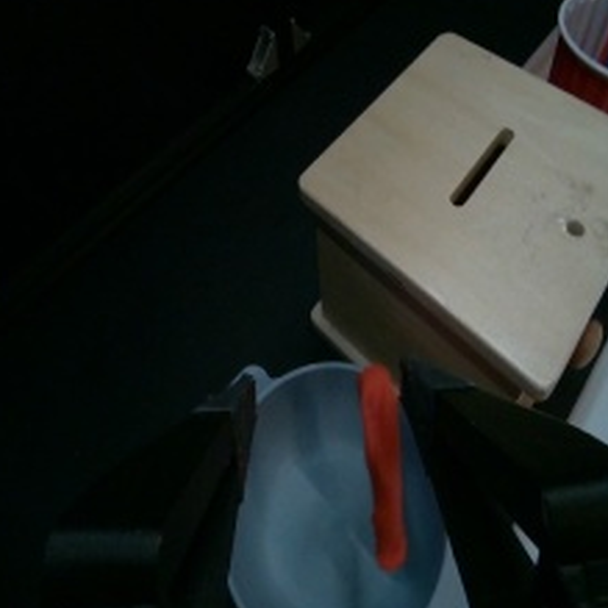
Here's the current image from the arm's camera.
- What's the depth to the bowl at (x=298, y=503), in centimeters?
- 28.4 cm, roughly.
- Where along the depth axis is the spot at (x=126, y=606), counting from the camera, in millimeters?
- Roughly 70 mm from the viewpoint.
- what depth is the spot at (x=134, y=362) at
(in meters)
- 0.358 m or so.
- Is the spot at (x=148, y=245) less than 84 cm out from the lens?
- Yep.
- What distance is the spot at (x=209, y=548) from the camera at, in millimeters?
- Maybe 109 mm.
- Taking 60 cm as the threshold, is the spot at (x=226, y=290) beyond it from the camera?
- Nope.
